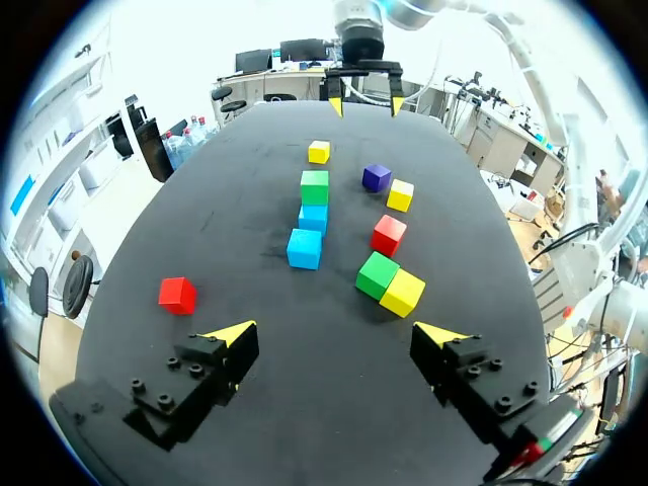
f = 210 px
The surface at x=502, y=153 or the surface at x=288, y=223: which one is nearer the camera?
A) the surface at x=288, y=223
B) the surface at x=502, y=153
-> A
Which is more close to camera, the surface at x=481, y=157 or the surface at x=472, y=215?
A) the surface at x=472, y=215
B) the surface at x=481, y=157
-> A
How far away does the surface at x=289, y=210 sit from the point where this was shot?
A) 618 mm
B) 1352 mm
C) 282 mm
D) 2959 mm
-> C
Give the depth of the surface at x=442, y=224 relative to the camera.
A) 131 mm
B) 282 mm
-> B
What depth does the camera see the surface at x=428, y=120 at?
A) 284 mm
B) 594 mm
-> B
